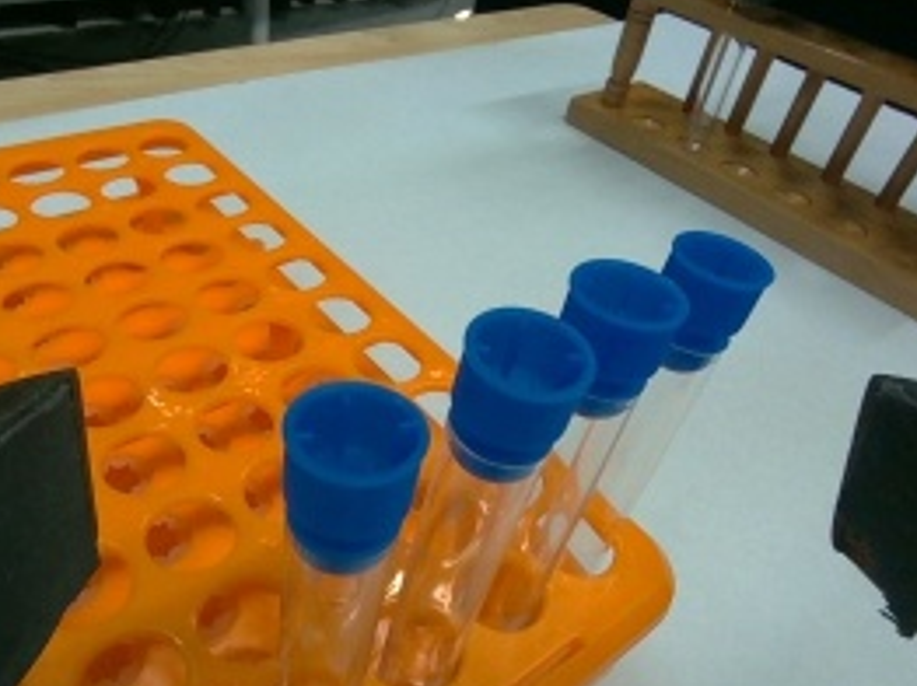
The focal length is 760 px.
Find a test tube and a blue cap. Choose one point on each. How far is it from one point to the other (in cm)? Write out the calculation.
Test tube: at (523, 379), depth ≈ 9.7 cm
Blue cap: at (351, 425), depth ≈ 8.8 cm
Offset across the image ≈ 2.2 cm
Depth offset = 9.7 − 8.8 = 0.9 cm
Distance = √(offset across the image² + depth offset²) = √(2.2² + 0.9²) = 2.4 cm
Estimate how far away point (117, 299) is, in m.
0.207
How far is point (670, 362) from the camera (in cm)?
12.7
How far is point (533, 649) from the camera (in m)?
0.144
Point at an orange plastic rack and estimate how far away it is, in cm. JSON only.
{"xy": [89, 253], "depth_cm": 22.5}
